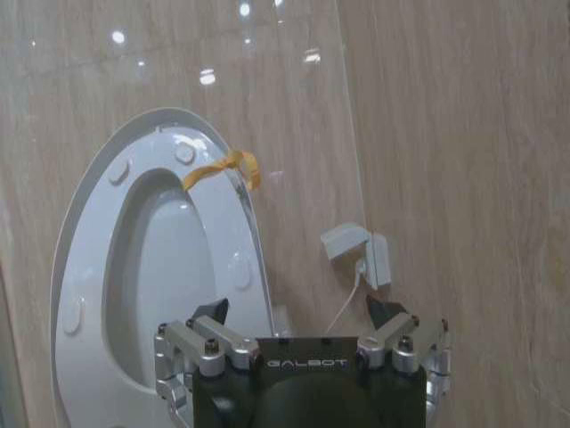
(1) Would the point at (533, 107) be more than 15 centimetres from the camera in this shot? Format: JSON
Solution: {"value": true}
(2) At what distance from the camera does the point at (93, 25) appear in centimeters? Format: JSON
Solution: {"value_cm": 81.3}
(3) Can you measure the point at (183, 22) to the point at (93, 25) in centimeters? Format: JSON
Solution: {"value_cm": 25.0}
(4) Camera distance of the point at (155, 187) in centimeters? Format: JSON
Solution: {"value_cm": 57.1}
(5) Is the separation between the point at (492, 349) and the camera under 60 centimetres? Format: JSON
Solution: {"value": true}
(6) does the point at (183, 22) exceed 130 centimetres in distance from the camera
Format: JSON
Solution: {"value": false}
(7) Report the depth value at the point at (524, 141). Measure in centimeters. Format: JSON
Solution: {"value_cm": 29.7}
(8) Depth estimate for the point at (407, 251), please. Measure in centimeters. Format: JSON
Solution: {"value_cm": 59.6}
